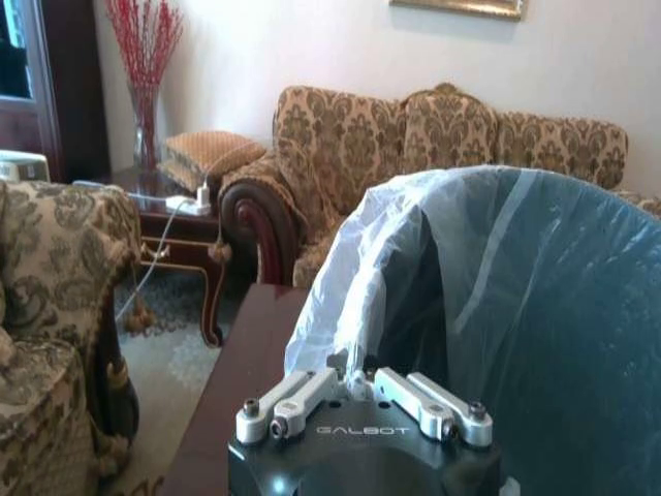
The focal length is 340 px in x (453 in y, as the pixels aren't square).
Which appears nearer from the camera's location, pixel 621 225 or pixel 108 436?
pixel 621 225

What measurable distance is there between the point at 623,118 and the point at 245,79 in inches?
97.21

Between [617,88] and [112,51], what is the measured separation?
3245 mm

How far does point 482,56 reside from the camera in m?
2.115

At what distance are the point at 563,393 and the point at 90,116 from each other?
102.02 inches

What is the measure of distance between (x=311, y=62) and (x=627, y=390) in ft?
7.126

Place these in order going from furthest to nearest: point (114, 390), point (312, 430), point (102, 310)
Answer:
point (114, 390) → point (102, 310) → point (312, 430)

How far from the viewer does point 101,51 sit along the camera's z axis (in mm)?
2118

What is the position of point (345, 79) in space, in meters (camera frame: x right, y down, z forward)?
(0.063, -0.826, 2.146)

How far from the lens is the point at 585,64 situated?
2114mm

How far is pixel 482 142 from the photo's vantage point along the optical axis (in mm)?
1932

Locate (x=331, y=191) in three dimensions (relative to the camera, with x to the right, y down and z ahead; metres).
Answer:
(-0.026, -0.254, 1.922)

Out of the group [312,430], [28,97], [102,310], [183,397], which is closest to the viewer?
[312,430]

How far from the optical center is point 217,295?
1559 mm

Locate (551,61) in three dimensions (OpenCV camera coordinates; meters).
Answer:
(1.368, -0.901, 2.114)

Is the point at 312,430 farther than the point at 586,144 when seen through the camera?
No

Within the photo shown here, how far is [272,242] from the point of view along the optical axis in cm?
141.3

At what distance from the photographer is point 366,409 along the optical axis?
14.8 centimetres

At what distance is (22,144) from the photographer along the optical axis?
1847mm

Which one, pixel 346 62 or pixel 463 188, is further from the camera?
pixel 346 62

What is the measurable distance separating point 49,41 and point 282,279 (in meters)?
1.596

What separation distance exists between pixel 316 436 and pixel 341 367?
1.81 inches

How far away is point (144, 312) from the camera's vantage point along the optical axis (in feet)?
3.682
